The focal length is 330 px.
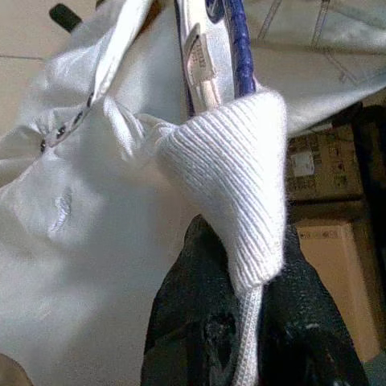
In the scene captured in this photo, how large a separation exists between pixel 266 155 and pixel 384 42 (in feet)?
1.670

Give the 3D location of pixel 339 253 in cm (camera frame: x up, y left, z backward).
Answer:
(-19.3, -47.1, -101.4)

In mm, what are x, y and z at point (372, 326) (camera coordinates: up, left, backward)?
(-441, -592, -1032)

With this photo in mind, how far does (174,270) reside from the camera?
0.067m

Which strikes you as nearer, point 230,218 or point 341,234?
point 230,218

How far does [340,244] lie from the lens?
1.009 metres

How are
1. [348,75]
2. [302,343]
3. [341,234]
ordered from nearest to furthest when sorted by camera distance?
[302,343] < [348,75] < [341,234]

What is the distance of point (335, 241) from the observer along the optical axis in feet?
3.348

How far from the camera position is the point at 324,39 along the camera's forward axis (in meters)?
0.468

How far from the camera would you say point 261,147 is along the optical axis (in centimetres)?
6.0

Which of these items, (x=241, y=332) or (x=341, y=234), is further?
(x=341, y=234)

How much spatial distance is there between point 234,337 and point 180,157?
0.035 meters

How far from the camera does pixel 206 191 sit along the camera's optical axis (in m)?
0.063

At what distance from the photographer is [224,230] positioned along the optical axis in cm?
6.2

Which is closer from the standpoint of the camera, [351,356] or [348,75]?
[351,356]

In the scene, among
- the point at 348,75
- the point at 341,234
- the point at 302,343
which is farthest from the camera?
the point at 341,234

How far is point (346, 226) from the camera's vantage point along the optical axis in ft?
3.330

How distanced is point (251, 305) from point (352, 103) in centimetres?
57.2

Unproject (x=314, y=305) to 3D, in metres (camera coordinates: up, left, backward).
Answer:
(-0.021, -0.023, -0.060)

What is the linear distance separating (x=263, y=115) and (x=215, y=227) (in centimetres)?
2.4

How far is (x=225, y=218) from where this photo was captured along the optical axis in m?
0.061
